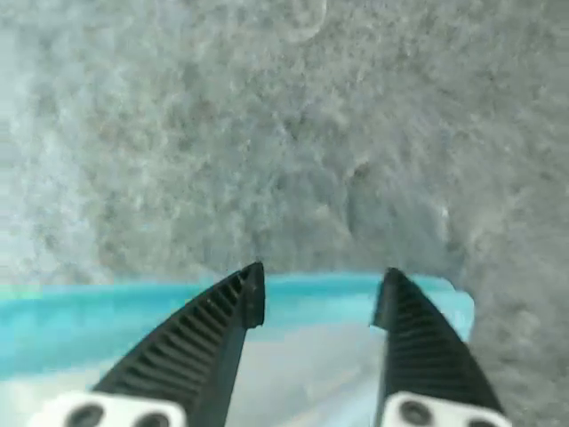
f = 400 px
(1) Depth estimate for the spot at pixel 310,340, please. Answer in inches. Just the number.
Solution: 8.0
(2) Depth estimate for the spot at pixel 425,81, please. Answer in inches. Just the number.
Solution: 6.8
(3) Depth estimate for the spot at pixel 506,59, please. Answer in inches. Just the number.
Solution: 6.6
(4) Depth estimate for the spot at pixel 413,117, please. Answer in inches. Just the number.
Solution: 7.0
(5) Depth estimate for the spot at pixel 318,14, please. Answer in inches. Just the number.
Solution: 6.5
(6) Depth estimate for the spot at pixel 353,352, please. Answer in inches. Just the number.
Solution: 8.0
